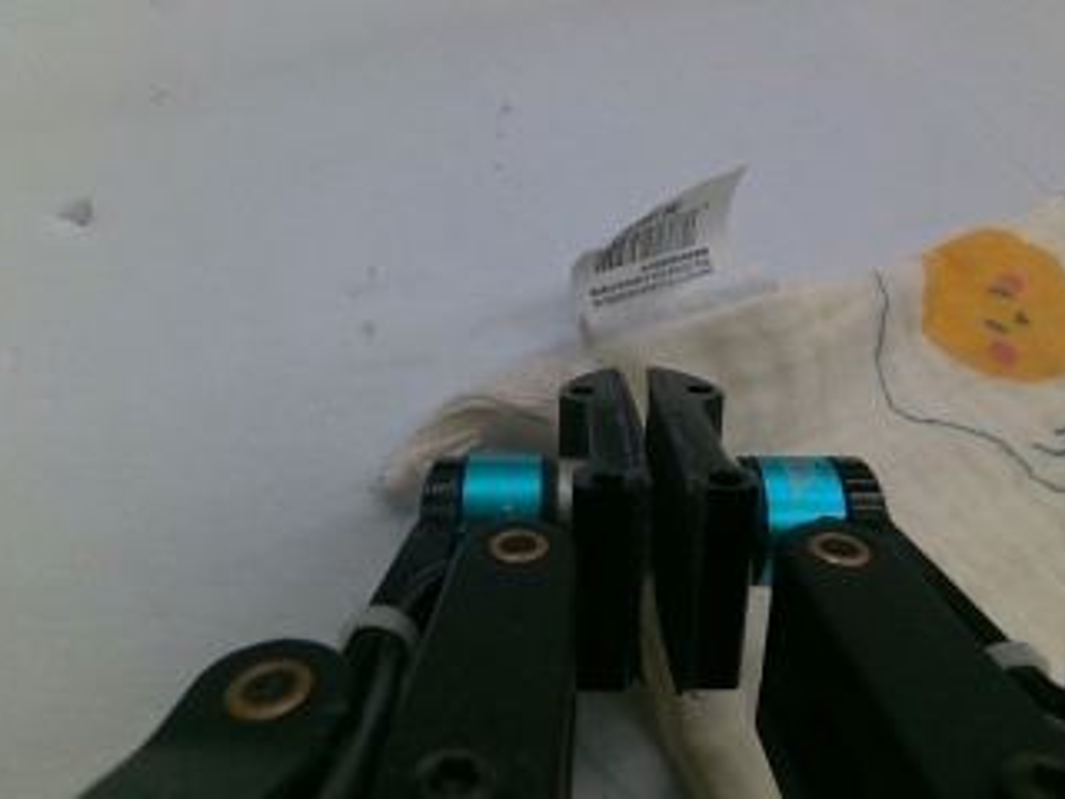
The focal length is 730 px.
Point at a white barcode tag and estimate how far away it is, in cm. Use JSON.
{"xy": [663, 274], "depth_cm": 11.1}
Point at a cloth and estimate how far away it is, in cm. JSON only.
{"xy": [1030, 371], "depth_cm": 13.4}
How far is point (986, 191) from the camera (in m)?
0.158
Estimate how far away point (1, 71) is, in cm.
14.8
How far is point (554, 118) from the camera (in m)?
0.156
